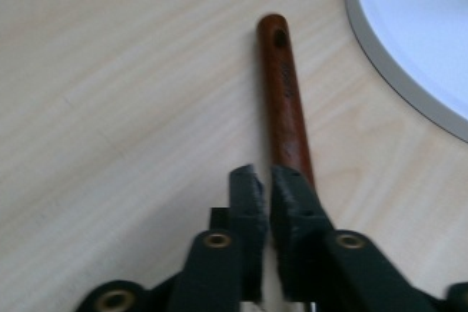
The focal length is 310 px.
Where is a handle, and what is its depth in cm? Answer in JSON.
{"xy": [286, 108], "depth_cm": 14.1}
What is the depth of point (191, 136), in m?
0.15
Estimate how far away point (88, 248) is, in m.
0.13
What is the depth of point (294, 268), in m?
0.08
